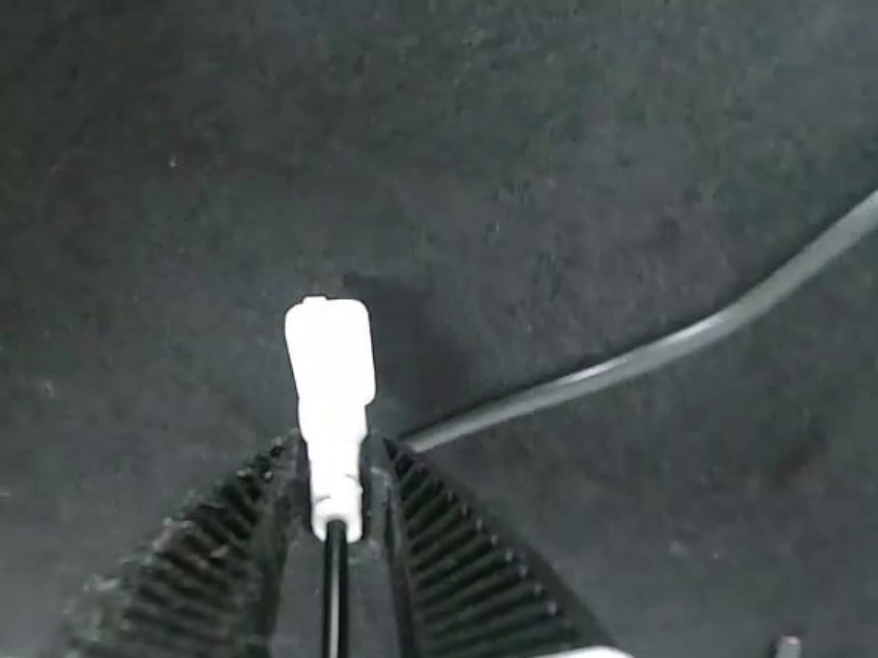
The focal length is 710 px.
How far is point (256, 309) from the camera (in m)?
0.14
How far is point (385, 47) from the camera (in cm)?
11.8
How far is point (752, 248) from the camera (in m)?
0.13
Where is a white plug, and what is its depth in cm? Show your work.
Pixel: (329, 367)
Edge pixels: (323, 296), (349, 532)
Span in pixels = sqrt((349 - 323)^2 + (532 - 296)^2) = 237 px
True span ≈ 4.2 cm
Distance = focal length * true span / span in pixels = 710 * 4.2 / 237 = 12.6 cm
